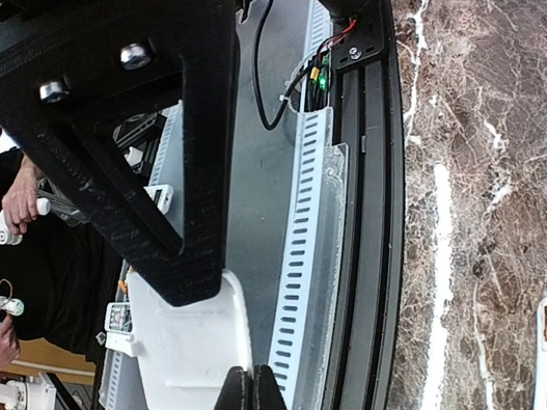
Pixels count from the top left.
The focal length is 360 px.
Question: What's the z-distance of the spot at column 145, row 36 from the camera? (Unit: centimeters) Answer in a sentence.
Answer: The range from the camera to the spot at column 145, row 36 is 6.5 cm.

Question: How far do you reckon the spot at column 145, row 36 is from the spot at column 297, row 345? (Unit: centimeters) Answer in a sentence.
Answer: The vector from the spot at column 145, row 36 to the spot at column 297, row 345 has a length of 29.6 cm.

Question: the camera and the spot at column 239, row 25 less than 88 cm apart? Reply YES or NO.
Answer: YES.

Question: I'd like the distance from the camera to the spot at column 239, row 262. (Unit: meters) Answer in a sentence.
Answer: From the lens, the spot at column 239, row 262 is about 0.399 m away.

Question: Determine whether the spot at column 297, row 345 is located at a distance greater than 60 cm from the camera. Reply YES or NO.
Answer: NO.

